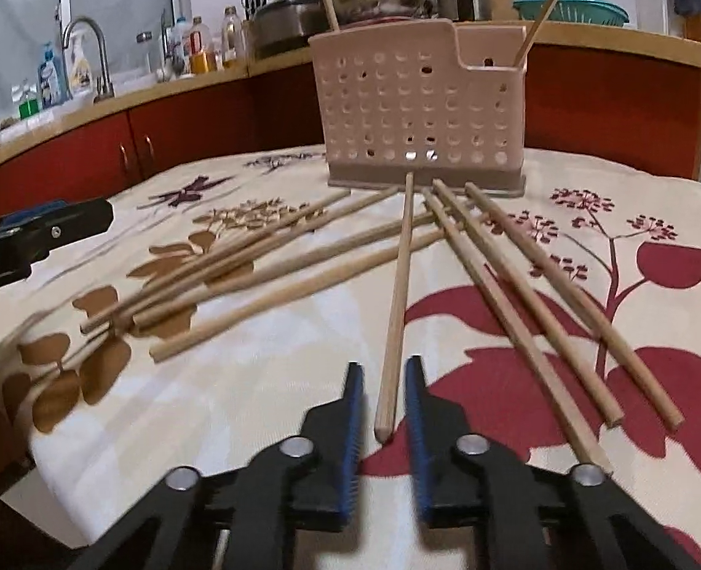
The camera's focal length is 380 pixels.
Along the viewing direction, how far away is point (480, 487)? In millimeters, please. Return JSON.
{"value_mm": 68}
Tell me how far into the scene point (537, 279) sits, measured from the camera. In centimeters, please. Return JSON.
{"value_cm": 17.8}
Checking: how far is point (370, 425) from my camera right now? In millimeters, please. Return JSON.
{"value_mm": 120}
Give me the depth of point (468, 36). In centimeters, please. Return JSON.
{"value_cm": 26.3}
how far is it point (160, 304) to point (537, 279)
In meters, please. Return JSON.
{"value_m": 0.210}
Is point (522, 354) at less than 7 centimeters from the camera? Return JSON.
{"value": false}
